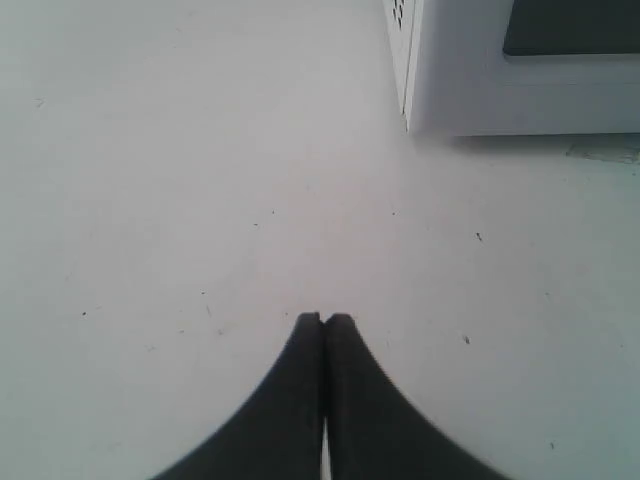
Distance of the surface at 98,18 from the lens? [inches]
approximately 20.2 in
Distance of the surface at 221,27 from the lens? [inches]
approximately 19.8 in
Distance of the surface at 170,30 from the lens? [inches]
approximately 19.5 in
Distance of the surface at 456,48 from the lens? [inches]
approximately 11.5 in
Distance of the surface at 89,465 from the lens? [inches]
approximately 7.6 in
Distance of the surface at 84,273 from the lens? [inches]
approximately 10.4 in
